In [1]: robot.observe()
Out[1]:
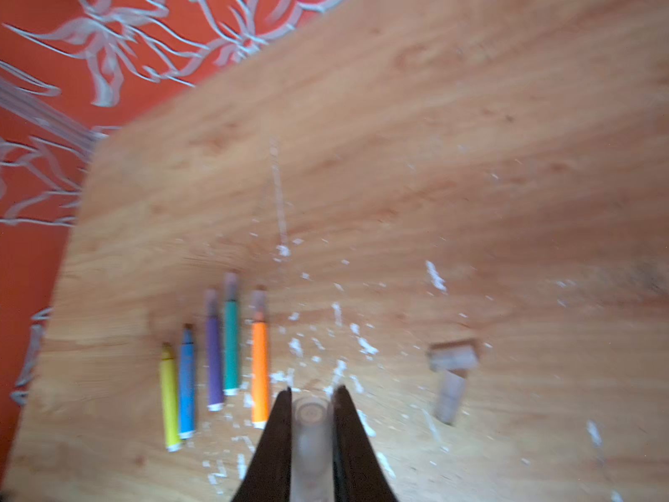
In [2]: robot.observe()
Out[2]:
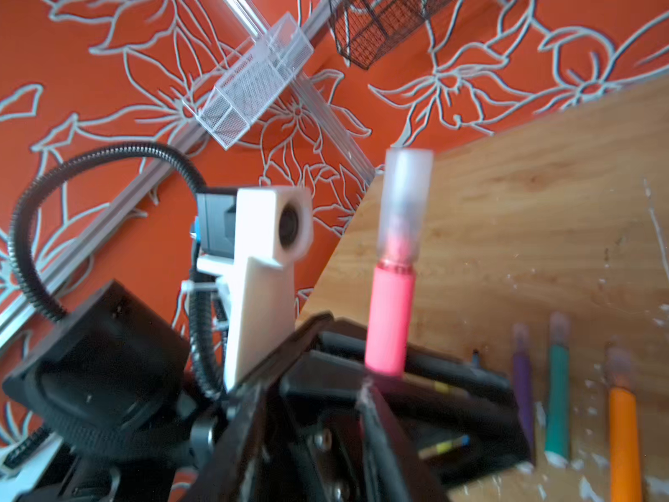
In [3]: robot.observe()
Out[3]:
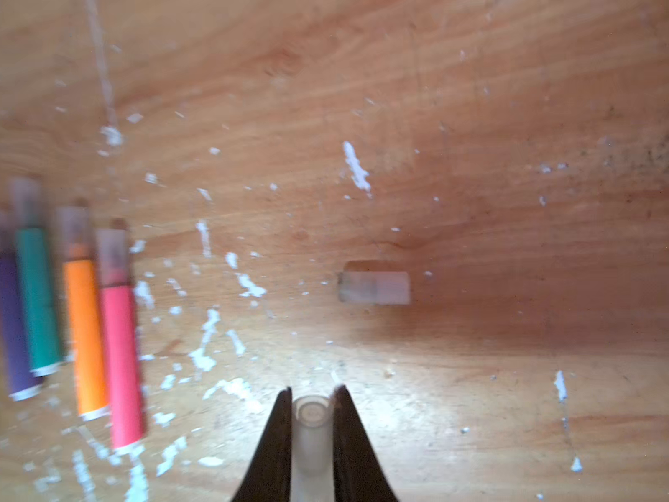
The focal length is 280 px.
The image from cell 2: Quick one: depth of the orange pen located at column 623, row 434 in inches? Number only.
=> 9.5
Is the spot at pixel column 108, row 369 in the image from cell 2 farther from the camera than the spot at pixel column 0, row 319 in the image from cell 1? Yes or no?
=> No.
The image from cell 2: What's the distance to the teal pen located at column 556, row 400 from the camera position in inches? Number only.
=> 10.9
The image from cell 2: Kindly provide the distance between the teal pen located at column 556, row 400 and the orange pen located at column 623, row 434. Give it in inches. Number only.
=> 1.7
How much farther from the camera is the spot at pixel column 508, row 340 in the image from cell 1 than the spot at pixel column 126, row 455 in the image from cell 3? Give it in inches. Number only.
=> 2.2
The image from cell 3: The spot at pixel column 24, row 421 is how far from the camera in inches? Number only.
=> 7.9
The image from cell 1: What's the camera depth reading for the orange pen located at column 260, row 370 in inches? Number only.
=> 12.0
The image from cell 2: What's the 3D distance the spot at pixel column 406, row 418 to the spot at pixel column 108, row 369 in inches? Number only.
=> 5.5
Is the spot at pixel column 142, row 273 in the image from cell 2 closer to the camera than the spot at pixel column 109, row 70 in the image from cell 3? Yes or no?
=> No.
